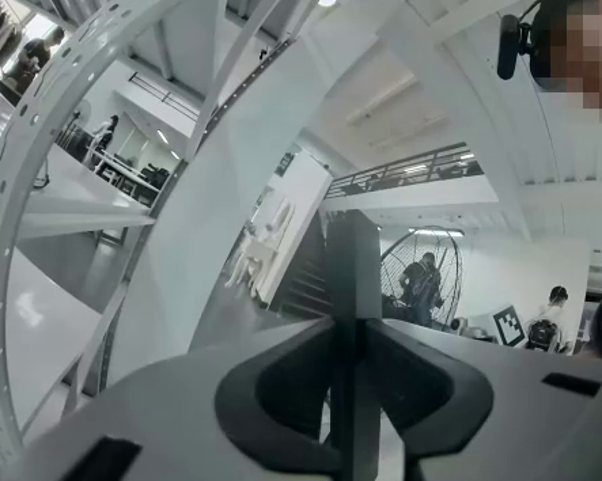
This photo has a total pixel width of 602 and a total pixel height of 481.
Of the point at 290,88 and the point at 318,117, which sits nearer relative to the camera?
the point at 290,88

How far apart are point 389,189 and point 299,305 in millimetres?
2577

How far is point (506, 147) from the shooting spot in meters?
1.200

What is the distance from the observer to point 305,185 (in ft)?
10.365

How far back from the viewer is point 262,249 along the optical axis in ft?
9.441

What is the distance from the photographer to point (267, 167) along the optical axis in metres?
0.615

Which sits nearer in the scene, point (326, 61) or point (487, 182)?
point (326, 61)

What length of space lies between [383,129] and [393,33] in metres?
3.749

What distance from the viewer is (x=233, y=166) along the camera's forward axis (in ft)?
1.889

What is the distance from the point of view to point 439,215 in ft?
9.684

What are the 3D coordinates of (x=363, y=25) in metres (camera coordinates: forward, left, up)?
(0.638, -0.244, 1.029)

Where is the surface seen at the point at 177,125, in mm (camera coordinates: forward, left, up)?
(4340, 3126, 2648)

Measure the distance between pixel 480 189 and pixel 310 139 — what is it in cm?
397.9

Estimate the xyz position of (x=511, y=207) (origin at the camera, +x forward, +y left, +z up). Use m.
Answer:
(1.574, -2.395, 0.321)

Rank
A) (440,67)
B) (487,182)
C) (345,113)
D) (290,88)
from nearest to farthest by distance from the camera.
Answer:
1. (290,88)
2. (440,67)
3. (487,182)
4. (345,113)

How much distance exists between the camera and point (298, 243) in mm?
2703

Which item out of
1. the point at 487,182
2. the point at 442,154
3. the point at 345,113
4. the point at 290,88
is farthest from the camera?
the point at 345,113

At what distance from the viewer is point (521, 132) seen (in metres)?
0.970

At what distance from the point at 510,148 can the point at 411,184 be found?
6.245 ft

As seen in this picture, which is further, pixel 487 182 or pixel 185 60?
pixel 487 182

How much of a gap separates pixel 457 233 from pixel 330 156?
11.509 feet

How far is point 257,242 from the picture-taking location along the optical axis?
2.865 meters

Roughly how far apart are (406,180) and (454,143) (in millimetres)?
1110
